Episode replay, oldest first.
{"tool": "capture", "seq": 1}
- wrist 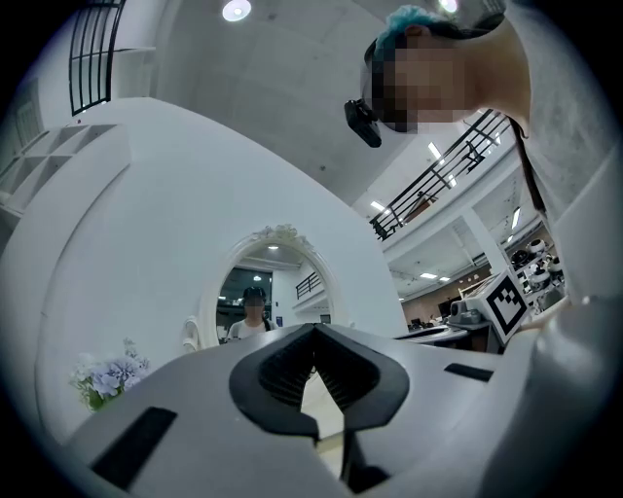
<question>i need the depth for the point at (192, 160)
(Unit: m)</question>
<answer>I'd say 0.677 metres.</answer>
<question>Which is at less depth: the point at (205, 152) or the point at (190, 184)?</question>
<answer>Pretty sure it's the point at (190, 184).</answer>
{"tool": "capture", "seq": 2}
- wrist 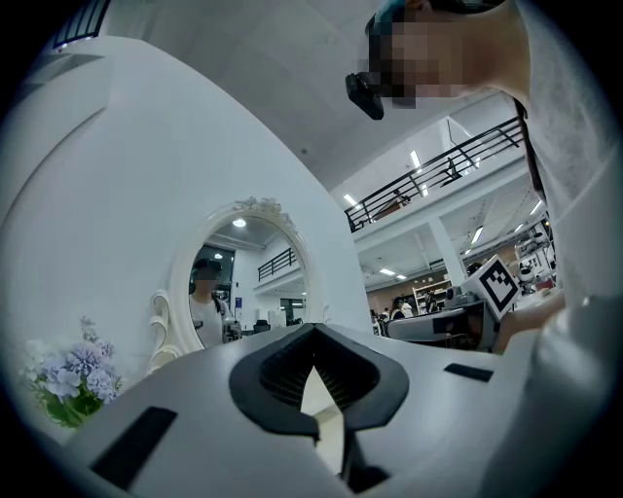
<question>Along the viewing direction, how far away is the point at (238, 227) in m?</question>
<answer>Roughly 0.518 metres from the viewpoint.</answer>
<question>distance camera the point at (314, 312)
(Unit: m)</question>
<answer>Somewhere near 0.596 metres.</answer>
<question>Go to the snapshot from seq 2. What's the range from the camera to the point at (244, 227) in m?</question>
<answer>Close to 0.541 metres.</answer>
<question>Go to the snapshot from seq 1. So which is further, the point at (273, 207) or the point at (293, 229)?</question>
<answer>The point at (273, 207) is more distant.</answer>
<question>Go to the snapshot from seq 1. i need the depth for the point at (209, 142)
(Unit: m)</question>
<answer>It's 0.856 metres away.</answer>
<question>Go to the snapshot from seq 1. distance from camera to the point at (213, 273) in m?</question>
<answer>Roughly 0.444 metres from the viewpoint.</answer>
